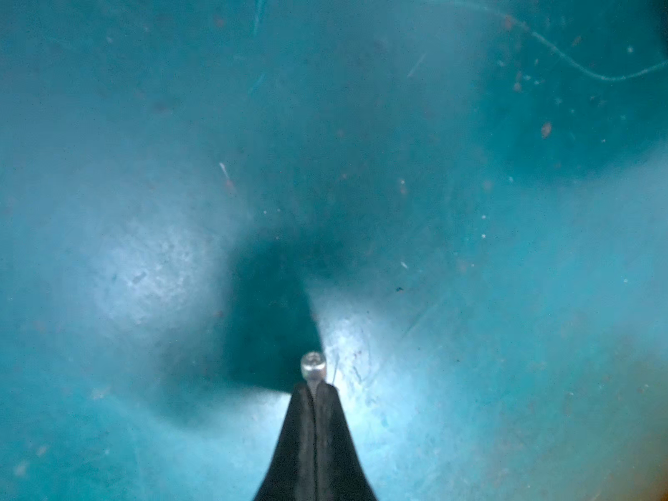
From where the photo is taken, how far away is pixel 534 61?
0.086 m

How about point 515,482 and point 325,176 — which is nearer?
point 325,176

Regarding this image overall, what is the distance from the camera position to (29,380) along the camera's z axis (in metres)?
0.078

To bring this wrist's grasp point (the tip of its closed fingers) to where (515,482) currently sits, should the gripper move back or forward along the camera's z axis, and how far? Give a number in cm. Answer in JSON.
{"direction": "forward", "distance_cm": 3.8}

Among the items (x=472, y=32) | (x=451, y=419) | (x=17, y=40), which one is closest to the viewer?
(x=17, y=40)

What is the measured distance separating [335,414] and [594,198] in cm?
11.1

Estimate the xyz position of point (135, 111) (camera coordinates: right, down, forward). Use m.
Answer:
(-0.051, -0.033, 0.067)

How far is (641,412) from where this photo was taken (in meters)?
0.139

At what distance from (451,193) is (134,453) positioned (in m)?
0.132

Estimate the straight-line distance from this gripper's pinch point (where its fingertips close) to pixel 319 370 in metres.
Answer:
0.012

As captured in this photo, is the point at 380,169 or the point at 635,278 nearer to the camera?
the point at 380,169

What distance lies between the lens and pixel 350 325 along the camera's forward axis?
0.096 m

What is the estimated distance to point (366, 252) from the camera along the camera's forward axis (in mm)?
91

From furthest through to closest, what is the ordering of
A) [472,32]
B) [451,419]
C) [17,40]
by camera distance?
1. [451,419]
2. [472,32]
3. [17,40]

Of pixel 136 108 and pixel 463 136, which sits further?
pixel 463 136

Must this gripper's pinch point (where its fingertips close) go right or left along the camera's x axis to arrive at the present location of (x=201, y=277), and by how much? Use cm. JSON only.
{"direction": "left", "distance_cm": 3.4}

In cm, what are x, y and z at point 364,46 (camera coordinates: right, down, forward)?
(0.8, -5.2, 7.5)

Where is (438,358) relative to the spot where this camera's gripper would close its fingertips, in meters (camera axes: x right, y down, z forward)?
(0.044, -0.011, 0.011)

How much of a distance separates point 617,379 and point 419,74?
5.80 inches

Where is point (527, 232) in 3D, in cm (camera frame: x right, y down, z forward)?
(6.6, -0.6, 10.1)

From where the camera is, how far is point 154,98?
6.8 centimetres

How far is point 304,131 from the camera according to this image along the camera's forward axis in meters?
0.077

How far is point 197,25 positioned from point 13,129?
0.051m

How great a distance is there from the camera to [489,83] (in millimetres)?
85

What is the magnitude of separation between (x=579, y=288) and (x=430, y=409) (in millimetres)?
71

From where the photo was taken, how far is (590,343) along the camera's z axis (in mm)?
121
